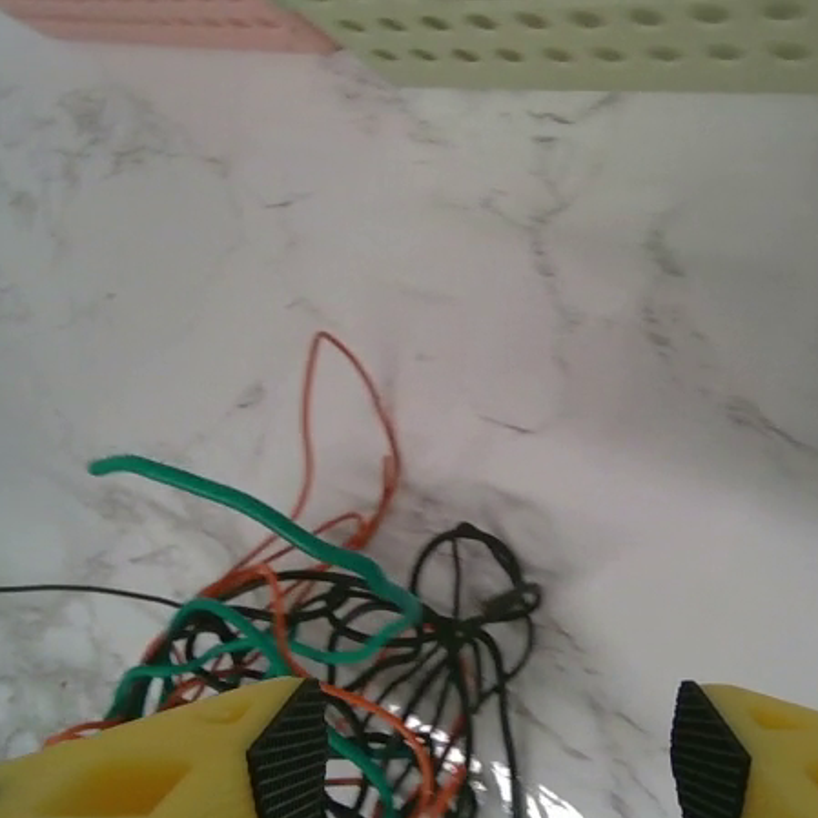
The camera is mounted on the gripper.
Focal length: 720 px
Which half of the frame is the worse place to drop a tool that must not touch the part of the pink basket seen at (190, 22), left or right?
left
To get the pink basket seen at (190, 22) more centred, should the arm rotate the camera a bit right?
no
